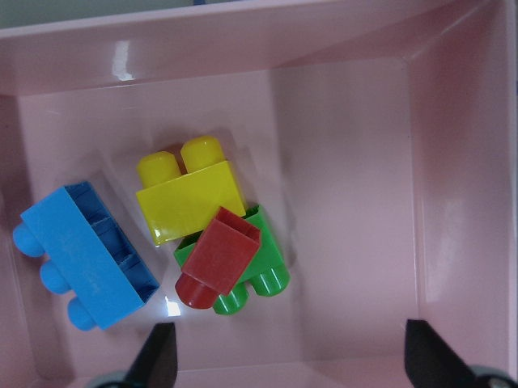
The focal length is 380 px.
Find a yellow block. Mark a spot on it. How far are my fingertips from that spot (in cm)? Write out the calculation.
Where the fingertips would meet: pixel (288, 329), depth ≈ 16.0 cm
Yellow block: pixel (180, 204), depth ≈ 23.3 cm
Ahead = object depth - fingertip depth = 23.3 - 16.0 = 7.3 cm
Right of the fingertips ≈ -6.1 cm
Down from the fingertips ≈ -5.1 cm
Total distance = sqrt(ahead^2 + right^2 + down^2) = sqrt(7.3^2 + (-6.1)^2 + (-5.1)^2) = 10.8 cm
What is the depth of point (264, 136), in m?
0.260
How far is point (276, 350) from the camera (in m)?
0.284
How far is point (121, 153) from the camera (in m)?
0.264
